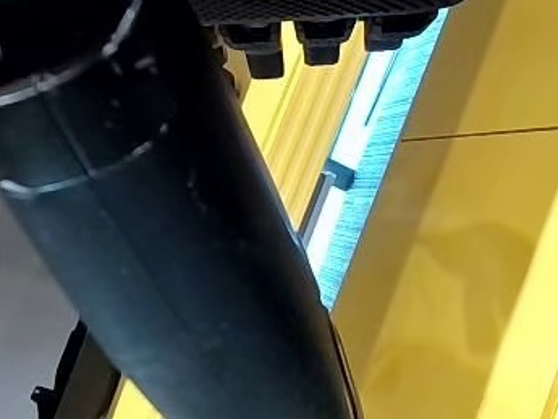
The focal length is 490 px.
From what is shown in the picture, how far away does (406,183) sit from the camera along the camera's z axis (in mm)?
806

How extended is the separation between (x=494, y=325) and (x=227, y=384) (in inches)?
21.31

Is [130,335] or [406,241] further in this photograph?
[406,241]

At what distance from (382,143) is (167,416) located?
2.944 ft

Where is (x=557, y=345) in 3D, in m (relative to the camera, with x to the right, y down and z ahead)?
(0.265, 0.129, 0.472)

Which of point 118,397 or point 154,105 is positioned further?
point 118,397

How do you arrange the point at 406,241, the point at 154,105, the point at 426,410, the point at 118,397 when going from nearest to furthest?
1. the point at 154,105
2. the point at 118,397
3. the point at 426,410
4. the point at 406,241

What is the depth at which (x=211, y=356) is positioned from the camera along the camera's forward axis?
0.070 meters

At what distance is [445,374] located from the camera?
0.579 m

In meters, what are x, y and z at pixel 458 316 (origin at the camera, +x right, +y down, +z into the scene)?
(0.217, 0.128, 0.596)

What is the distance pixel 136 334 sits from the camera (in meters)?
0.069

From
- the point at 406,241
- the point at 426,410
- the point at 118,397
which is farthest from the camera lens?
the point at 406,241

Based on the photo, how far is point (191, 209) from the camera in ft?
0.202

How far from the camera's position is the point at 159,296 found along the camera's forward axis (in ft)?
0.215

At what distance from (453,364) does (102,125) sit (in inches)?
23.36

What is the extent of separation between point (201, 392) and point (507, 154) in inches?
25.39

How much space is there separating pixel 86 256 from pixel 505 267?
1.897 feet

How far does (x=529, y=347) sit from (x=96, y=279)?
1.731 feet

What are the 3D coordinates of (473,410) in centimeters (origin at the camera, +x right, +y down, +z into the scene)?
(20.6, 21.2, 52.6)

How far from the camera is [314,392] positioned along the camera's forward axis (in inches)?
3.13

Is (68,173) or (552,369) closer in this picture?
(68,173)

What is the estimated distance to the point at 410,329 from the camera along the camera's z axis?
0.663 meters

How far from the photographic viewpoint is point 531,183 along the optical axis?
578 mm
